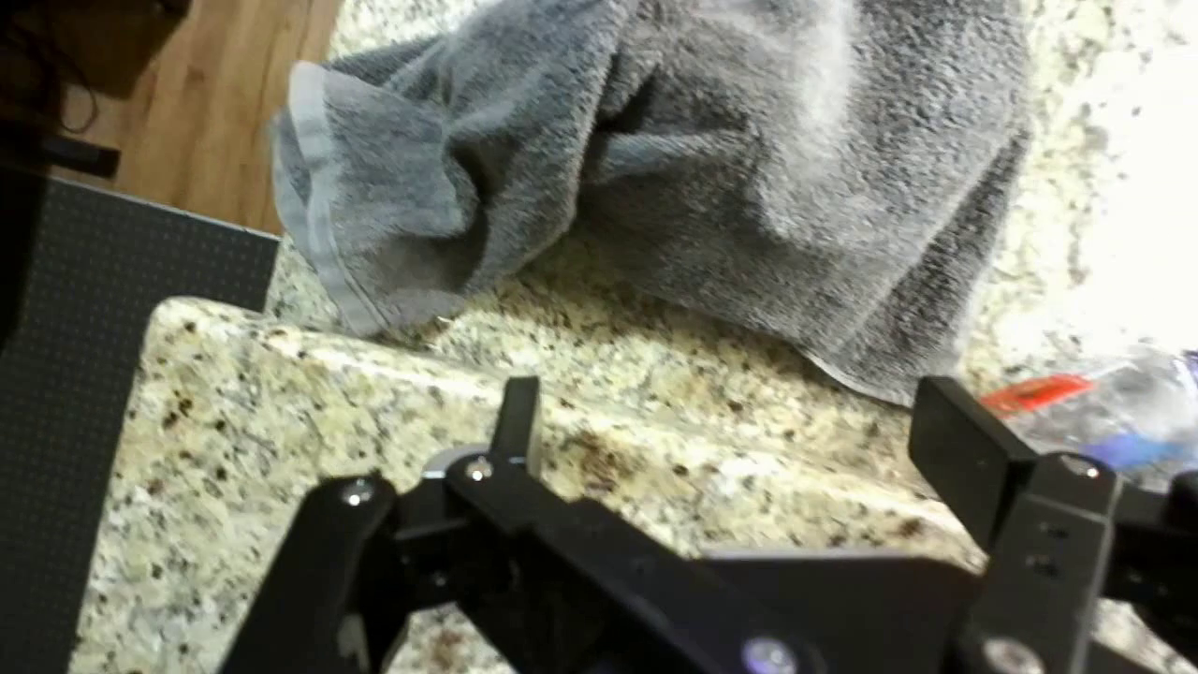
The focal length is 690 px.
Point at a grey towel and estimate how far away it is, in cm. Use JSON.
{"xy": [771, 141], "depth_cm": 30.5}
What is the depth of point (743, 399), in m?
0.46
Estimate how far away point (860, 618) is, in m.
0.09
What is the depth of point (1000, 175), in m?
0.42
